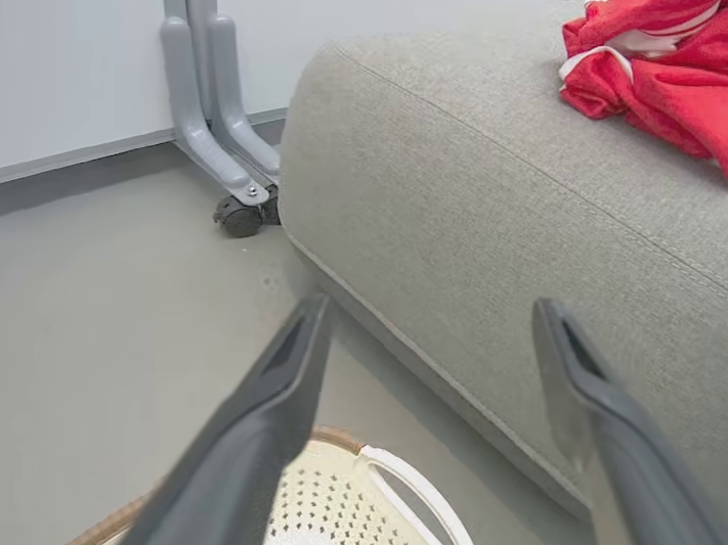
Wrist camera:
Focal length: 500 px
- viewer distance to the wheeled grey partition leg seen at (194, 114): 778 millimeters
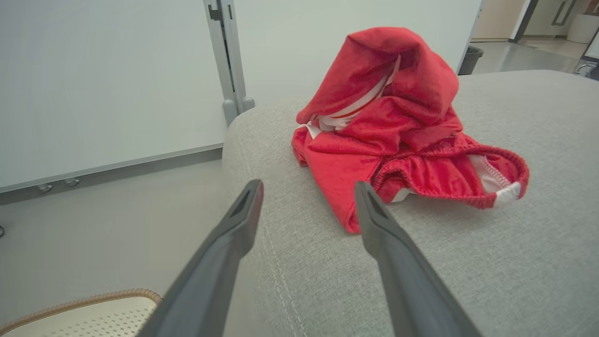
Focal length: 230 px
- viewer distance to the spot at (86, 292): 503 millimeters
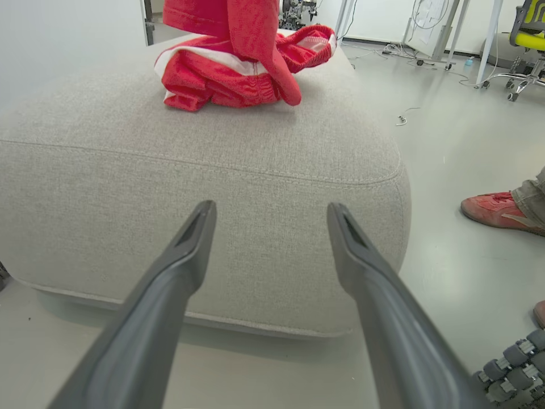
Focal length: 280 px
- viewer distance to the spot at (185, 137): 283 millimeters
